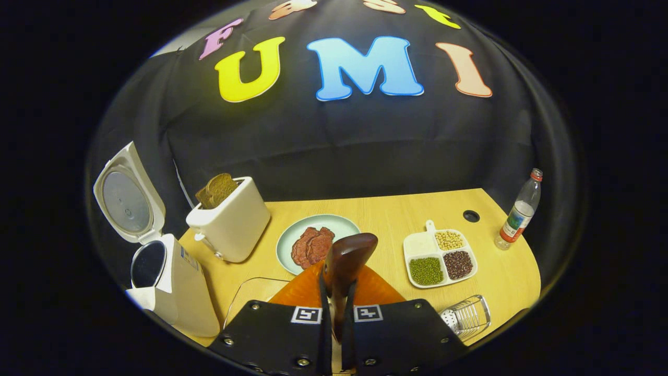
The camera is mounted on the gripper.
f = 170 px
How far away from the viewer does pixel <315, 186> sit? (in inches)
Roughly 24.7 inches.
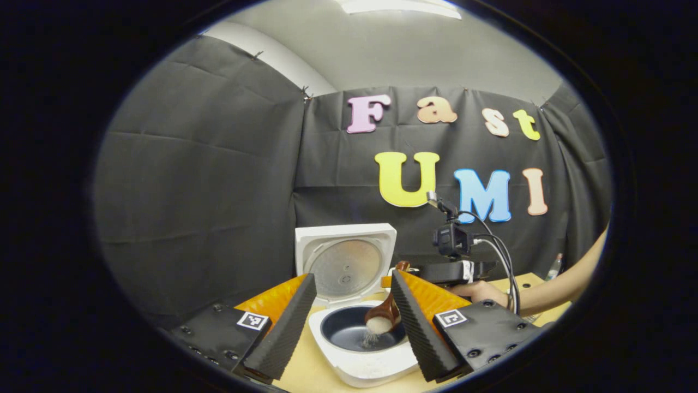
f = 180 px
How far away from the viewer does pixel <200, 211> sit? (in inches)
Roughly 19.6 inches.
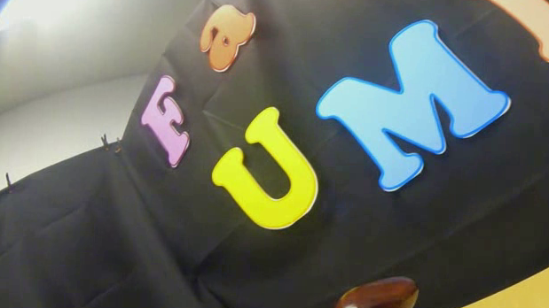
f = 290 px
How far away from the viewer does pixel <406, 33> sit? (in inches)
Roughly 21.5 inches.
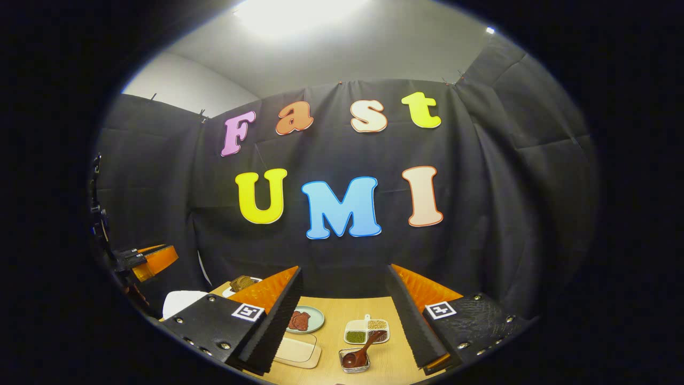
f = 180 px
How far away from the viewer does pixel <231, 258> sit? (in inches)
Roughly 32.5 inches.
